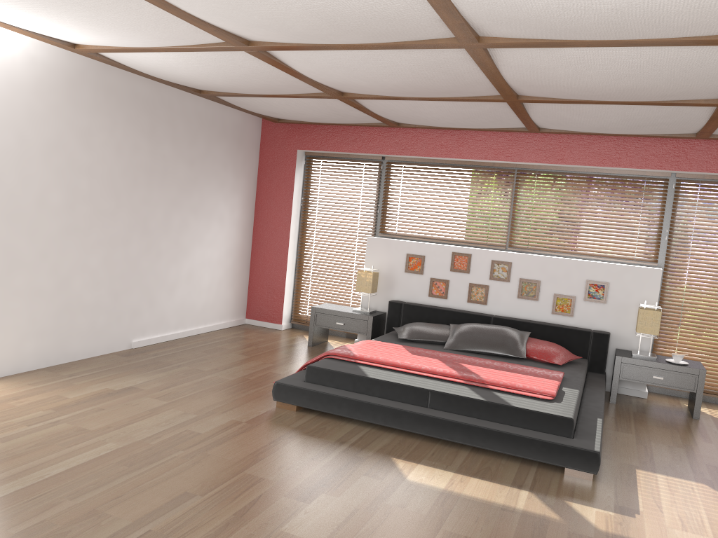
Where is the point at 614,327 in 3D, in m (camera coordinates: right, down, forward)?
(2.39, 0.55, 5.82)

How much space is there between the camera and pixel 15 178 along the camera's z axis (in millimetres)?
4415

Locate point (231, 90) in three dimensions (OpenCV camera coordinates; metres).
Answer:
(-1.06, -1.49, 5.17)

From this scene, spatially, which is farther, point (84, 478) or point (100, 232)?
point (100, 232)

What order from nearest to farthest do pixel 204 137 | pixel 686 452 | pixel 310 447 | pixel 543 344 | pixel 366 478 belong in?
pixel 366 478, pixel 310 447, pixel 686 452, pixel 543 344, pixel 204 137

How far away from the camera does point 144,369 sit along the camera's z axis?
5069 mm

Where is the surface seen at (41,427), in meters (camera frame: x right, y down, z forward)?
(-1.86, 0.93, 3.64)

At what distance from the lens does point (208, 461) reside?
11.1ft

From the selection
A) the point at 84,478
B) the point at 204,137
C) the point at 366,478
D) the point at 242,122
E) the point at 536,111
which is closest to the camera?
the point at 84,478

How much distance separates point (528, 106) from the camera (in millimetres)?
4810

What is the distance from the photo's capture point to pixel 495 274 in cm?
622

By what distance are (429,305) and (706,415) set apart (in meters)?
2.68

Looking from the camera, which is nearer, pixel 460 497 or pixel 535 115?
pixel 460 497

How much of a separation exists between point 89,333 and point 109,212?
1.03 m

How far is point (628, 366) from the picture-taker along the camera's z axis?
17.7ft

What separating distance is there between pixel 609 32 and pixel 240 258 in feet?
16.9

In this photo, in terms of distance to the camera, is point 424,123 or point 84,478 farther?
point 424,123

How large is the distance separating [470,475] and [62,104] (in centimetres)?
394

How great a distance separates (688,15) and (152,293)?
4887 millimetres

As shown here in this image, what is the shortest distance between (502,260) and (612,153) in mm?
1430

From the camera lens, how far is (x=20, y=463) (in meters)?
3.15

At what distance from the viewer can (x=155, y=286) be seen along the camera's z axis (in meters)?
5.92

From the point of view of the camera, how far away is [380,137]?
6730 mm
